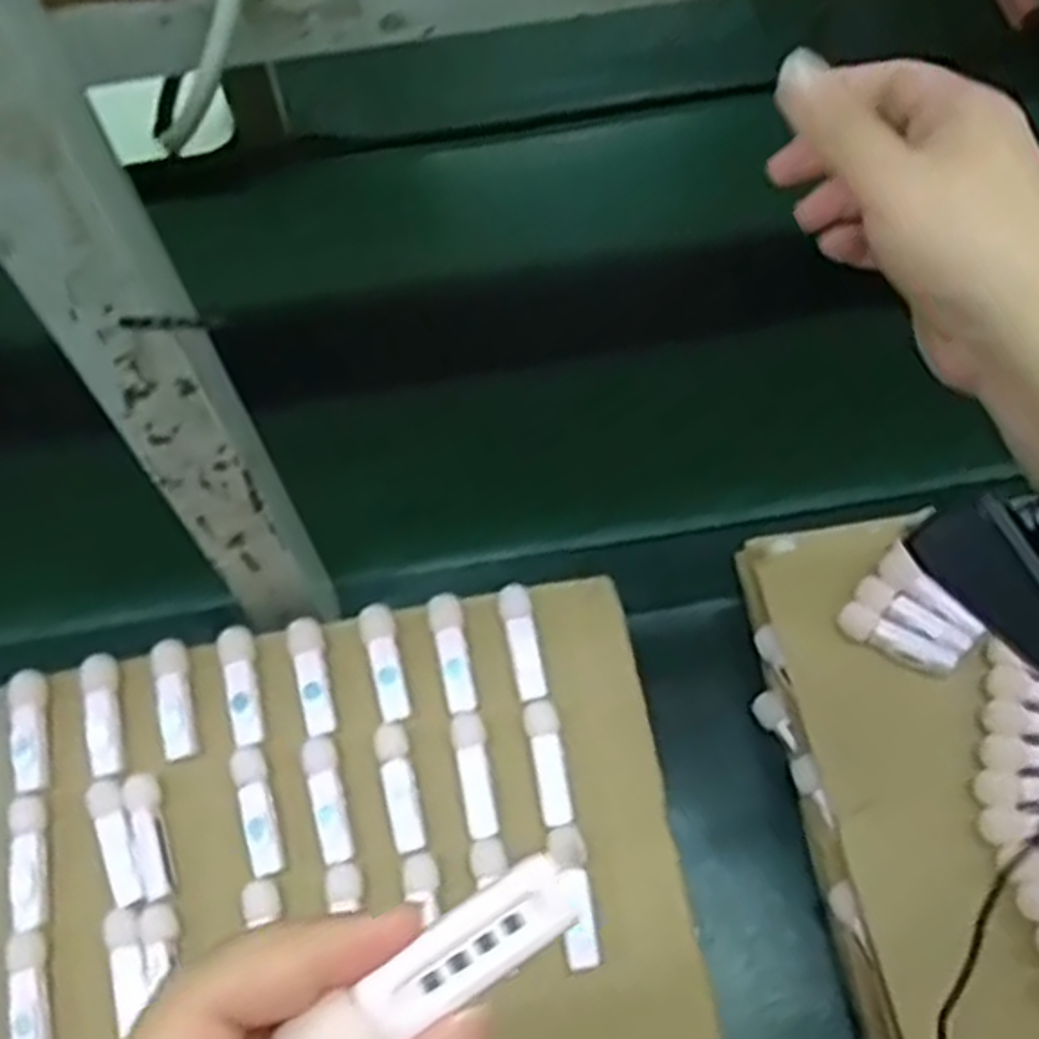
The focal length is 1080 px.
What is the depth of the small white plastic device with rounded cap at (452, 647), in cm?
58.4
